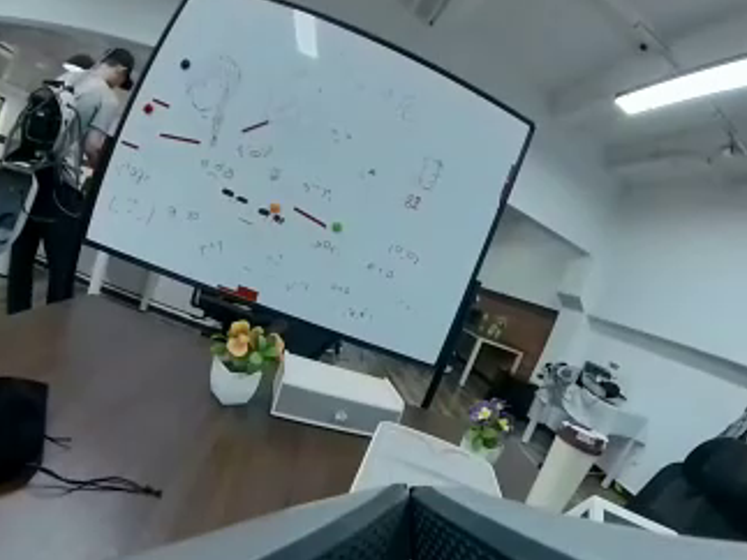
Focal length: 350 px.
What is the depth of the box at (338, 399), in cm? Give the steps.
True span ≈ 23.7 cm
Edges: (277, 384), (400, 415)
Apparent span = √((400 - 277)² + (415 - 384)²) = 127 px
Distance = focal length × true span / apparent span = 350 × 23.7 / 127 = 65.3 cm
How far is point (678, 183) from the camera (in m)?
2.964
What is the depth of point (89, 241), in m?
0.821
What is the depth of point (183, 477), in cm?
35.9
